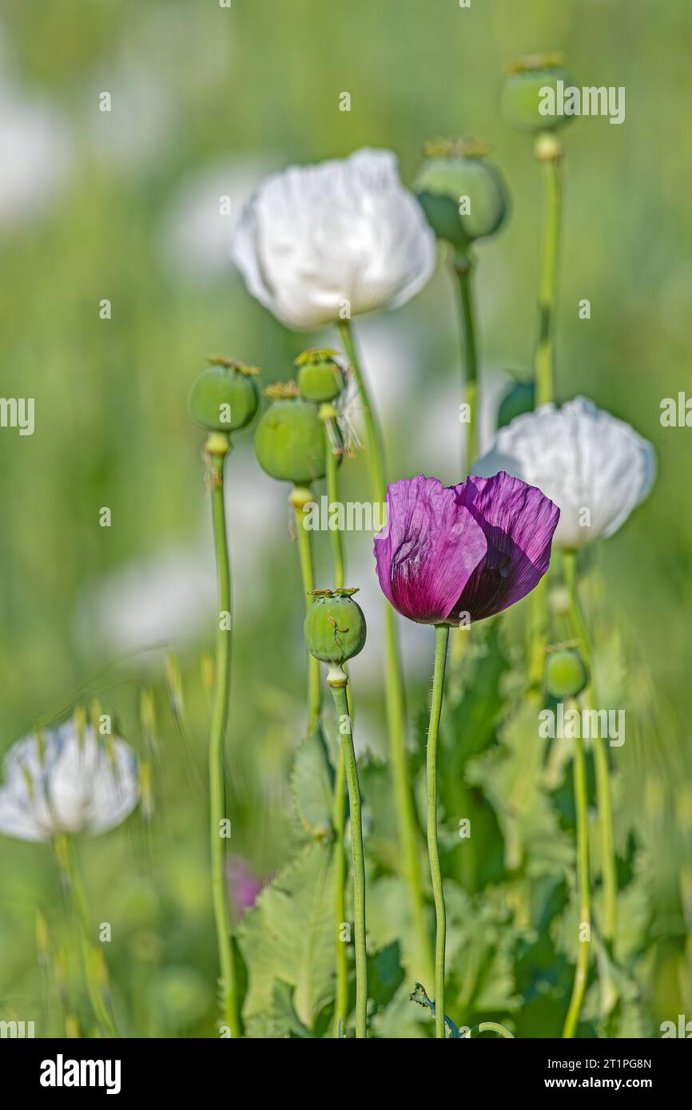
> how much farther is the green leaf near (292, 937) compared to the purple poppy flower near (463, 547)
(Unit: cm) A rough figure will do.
13 cm
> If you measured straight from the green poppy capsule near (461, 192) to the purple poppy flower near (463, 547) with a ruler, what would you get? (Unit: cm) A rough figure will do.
25 cm
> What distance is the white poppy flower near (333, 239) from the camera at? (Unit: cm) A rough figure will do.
89 cm
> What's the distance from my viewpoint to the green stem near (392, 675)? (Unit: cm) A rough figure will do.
88 cm
